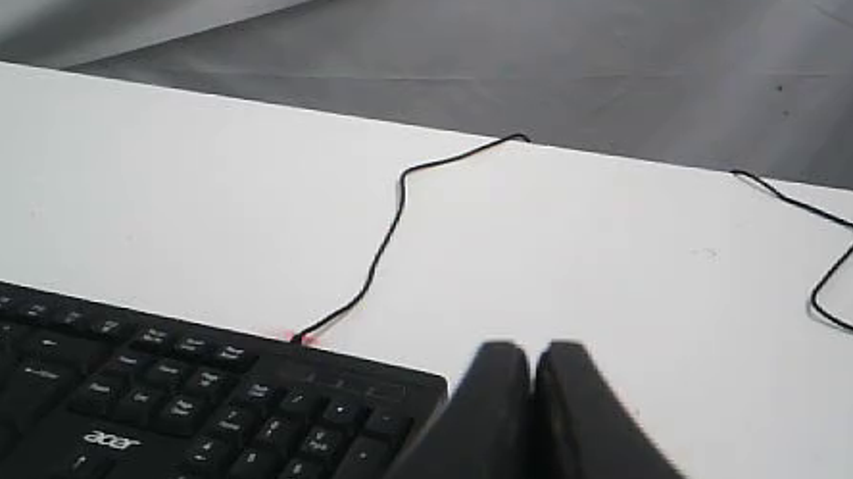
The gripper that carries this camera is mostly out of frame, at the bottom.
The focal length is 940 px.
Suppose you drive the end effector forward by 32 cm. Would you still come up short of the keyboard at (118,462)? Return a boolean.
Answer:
False
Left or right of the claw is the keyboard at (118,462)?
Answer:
Pretty sure it's left.
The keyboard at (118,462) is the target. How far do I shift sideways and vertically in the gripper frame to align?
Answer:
Shift 15.3 cm to the left and 15.0 cm down.
